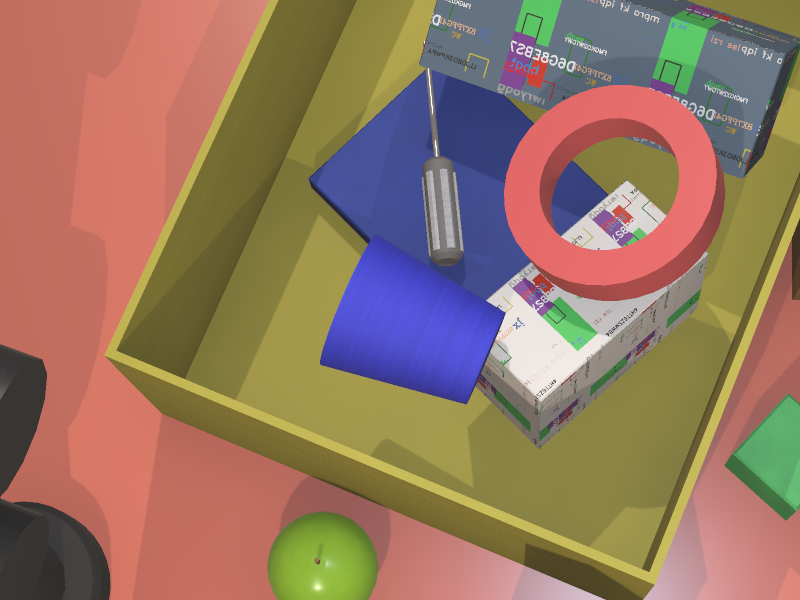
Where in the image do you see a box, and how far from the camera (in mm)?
(577,334), 1046 mm

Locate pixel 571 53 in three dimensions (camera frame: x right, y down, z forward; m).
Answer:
(0.095, -0.137, 1.090)

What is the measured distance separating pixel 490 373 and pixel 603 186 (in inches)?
6.66

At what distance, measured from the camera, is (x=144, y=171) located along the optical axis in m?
1.202

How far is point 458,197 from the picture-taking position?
1.149 m

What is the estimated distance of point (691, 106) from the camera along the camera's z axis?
1075 mm

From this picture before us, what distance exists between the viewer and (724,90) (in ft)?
3.500

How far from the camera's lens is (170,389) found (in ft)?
3.357

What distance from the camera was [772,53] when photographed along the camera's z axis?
1053 millimetres

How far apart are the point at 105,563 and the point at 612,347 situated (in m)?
0.322

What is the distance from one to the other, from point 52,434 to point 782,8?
1.680 feet

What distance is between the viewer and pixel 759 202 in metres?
1.173

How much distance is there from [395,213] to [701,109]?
197 mm

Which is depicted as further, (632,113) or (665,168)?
(665,168)

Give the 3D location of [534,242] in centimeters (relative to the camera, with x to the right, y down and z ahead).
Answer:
(7.1, -3.1, 104.2)

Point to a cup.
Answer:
[411,326]

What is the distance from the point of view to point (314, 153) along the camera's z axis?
1.195m

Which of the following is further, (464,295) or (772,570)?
(772,570)

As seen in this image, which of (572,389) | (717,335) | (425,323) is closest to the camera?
(425,323)
